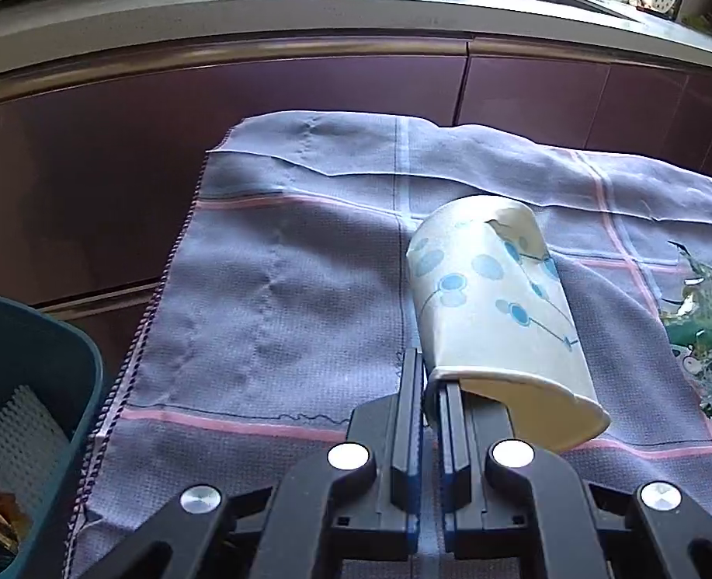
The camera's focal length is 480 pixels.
### Say the depth of pixel (692, 151).
Options: 107 centimetres | 72 centimetres | 33 centimetres | 48 centimetres
107 centimetres

### am i right that pixel (448, 144) is further from camera than pixel (449, 113)
Options: No | Yes
No

### How far does the camera sit from pixel (540, 99)?
Options: 70 centimetres | 129 centimetres
70 centimetres

